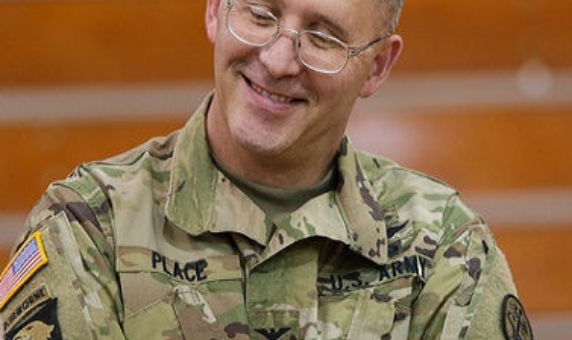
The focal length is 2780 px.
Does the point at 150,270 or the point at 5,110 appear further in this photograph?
the point at 5,110

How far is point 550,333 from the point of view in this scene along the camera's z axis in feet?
30.1

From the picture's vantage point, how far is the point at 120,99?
29.1 ft

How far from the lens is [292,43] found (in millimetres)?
4754

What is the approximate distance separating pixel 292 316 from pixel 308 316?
31mm

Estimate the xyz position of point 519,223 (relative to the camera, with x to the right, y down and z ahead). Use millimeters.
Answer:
(775, 179, 9216)

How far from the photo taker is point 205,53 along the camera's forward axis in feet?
29.3

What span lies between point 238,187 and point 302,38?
321 mm

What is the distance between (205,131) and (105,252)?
417 mm

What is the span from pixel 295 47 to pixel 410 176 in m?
0.62

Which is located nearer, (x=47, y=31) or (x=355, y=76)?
(x=355, y=76)

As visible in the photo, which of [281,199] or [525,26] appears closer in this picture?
[281,199]

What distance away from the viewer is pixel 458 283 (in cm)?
484

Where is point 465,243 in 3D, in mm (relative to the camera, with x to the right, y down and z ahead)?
(320, 132, 4972)

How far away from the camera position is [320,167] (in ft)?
16.7

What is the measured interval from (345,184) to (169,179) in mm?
328

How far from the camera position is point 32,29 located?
28.7ft

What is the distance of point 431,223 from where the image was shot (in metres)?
5.03

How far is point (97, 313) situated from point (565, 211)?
192 inches

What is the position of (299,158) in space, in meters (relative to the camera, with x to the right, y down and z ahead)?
(0.02, -0.02, 4.96)

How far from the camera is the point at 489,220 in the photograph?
9.19 m
